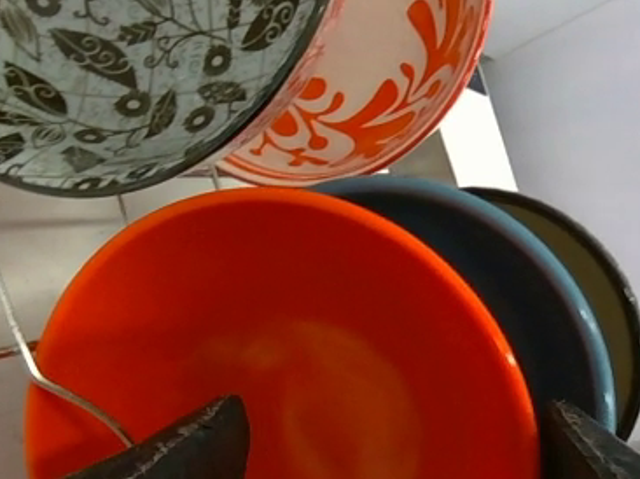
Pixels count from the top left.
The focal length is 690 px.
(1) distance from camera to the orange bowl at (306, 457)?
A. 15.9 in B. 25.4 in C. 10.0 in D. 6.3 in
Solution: D.
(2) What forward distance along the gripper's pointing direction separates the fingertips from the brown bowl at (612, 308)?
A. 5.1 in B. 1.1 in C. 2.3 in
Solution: C.
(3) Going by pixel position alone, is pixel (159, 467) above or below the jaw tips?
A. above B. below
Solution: B.
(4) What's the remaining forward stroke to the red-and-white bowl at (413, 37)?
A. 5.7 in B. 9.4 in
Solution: A.
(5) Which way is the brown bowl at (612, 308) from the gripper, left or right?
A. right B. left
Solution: A.
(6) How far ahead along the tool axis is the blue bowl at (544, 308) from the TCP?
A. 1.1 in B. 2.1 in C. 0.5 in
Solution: A.
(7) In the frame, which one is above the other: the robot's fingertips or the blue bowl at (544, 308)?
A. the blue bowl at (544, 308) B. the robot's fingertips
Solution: A.
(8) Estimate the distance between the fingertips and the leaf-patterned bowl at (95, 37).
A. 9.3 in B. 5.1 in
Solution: B.
